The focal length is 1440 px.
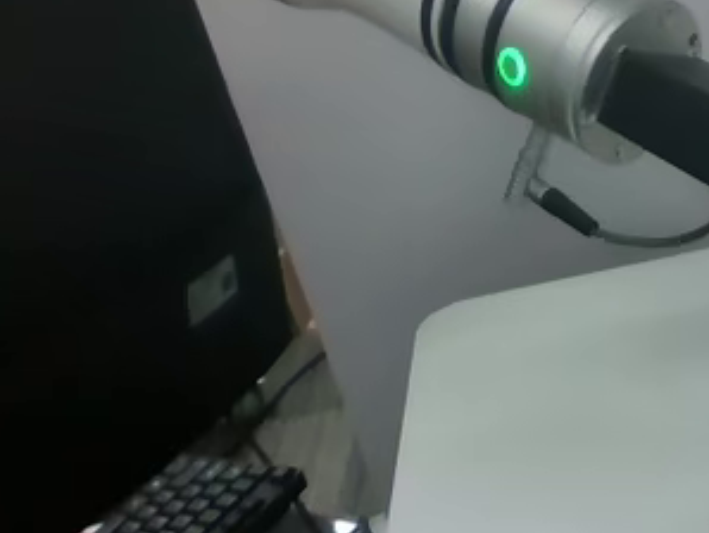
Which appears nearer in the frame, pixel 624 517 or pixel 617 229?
pixel 624 517

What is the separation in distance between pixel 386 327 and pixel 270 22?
203 mm

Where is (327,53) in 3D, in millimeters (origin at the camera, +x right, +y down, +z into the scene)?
(-15, -121, 837)

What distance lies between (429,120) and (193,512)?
326 mm

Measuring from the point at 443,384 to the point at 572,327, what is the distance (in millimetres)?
73

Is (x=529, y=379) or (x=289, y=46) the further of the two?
(x=289, y=46)

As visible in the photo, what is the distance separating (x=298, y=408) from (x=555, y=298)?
139.4 cm

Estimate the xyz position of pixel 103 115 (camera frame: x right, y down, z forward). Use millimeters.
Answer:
(-145, -87, 874)

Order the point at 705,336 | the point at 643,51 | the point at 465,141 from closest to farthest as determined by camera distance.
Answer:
1. the point at 643,51
2. the point at 705,336
3. the point at 465,141

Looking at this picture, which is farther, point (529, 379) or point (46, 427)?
point (46, 427)

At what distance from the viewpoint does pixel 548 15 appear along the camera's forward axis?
507mm

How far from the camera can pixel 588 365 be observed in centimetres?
68.6

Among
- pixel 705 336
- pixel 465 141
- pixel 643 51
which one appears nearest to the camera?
pixel 643 51

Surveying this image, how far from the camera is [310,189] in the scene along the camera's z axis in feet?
2.898

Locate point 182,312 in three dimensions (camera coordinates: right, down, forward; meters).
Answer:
(-0.110, 0.030, 0.942)

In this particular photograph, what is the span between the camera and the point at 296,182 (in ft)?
2.899

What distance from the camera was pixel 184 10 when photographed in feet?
3.012

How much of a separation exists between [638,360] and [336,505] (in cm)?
123.7

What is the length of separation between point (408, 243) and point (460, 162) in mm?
66

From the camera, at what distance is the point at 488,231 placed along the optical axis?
86.4cm

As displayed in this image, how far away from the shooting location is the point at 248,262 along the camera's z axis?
985 millimetres

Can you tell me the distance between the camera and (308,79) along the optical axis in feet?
2.784

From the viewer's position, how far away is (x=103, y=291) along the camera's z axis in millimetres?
889
